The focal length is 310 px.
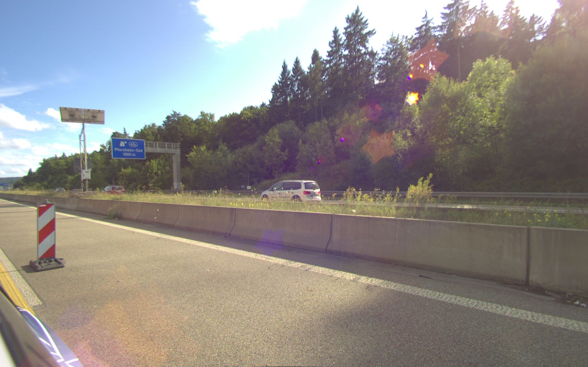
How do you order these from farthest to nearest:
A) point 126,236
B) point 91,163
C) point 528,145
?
1. point 91,163
2. point 528,145
3. point 126,236

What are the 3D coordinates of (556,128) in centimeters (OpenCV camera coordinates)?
(1681, -327, 1919)

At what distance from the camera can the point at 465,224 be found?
5.08 metres

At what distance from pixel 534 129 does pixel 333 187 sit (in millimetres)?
17603

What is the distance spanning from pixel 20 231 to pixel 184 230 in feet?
19.4

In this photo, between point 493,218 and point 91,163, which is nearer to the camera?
point 493,218

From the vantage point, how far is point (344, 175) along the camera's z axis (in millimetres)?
33783

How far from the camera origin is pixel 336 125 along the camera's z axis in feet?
149

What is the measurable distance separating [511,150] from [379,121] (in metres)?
17.4

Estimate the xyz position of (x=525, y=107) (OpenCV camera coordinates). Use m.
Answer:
(16.06, -4.95, 20.76)

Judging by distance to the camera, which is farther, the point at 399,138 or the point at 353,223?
the point at 399,138

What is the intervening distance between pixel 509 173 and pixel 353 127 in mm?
15345

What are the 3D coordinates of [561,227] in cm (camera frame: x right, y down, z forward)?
(383, 62, 431)

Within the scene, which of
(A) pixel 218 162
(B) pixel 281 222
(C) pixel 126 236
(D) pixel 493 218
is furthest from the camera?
(A) pixel 218 162

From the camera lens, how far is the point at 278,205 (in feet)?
31.2

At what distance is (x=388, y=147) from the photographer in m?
27.3

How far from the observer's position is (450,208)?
6.72 m

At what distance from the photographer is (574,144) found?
18.8 m

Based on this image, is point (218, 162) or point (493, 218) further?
point (218, 162)

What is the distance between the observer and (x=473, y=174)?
25564mm

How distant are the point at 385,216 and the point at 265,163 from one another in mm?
39808

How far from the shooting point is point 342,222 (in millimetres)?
6580

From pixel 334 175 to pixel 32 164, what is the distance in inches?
1208
